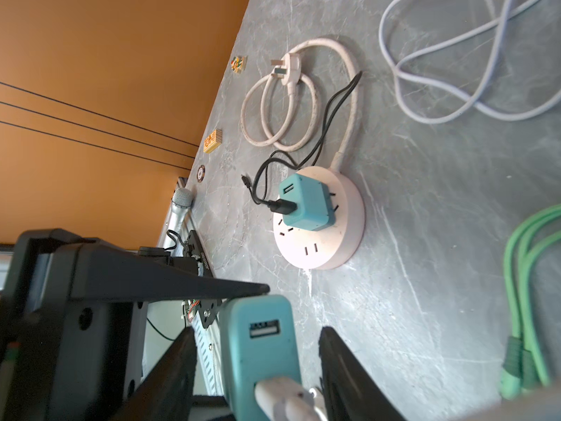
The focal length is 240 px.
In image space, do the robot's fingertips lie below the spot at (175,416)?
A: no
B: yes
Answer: A
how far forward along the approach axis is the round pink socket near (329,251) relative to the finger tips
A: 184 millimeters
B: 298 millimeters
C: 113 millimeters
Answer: C
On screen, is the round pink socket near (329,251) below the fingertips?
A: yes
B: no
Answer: B
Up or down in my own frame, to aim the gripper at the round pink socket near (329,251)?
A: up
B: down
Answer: B
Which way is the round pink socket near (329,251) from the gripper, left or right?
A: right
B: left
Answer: A
